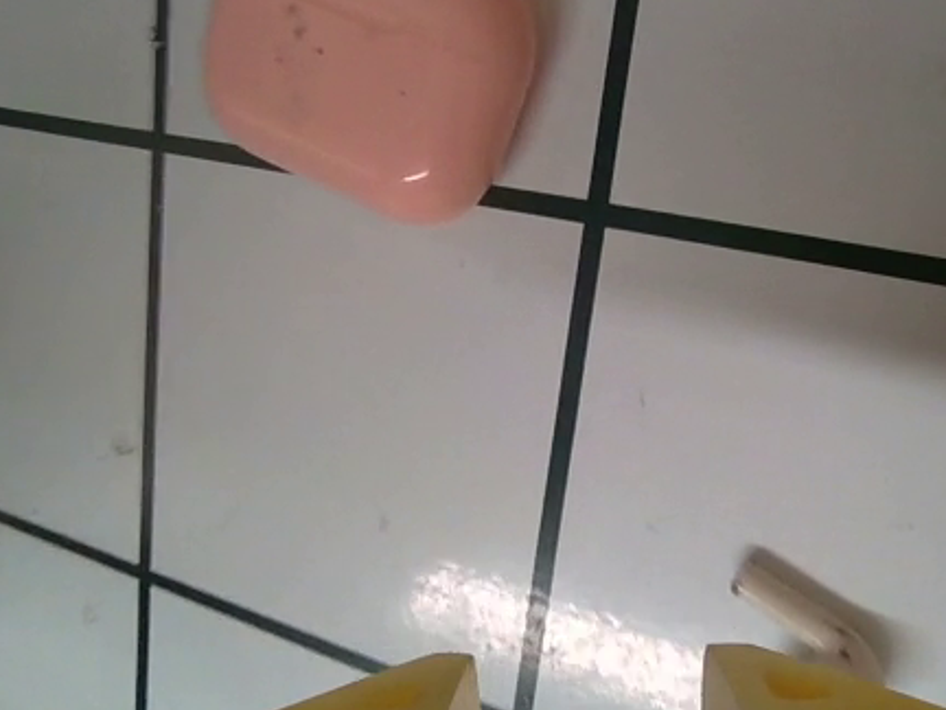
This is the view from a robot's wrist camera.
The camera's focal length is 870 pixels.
to line up with the gripper, the tile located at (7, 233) should go in the frame to the right.
The vertical direction in the image that takes the gripper toward the pink block located at (366, 49) is up.
With respect to the fingertips, the pink block located at (366, 49) shows up on the left side of the frame.
the pink block located at (366, 49) is the destination; in depth from the camera, the tile goes closer
